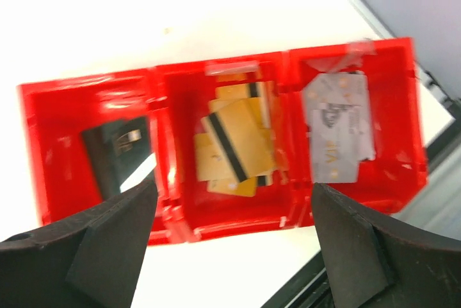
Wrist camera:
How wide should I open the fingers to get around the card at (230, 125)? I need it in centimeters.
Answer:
5.2
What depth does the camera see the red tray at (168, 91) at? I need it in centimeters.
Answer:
25.3
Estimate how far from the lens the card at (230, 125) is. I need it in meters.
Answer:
0.319
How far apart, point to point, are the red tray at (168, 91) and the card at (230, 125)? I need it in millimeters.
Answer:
89
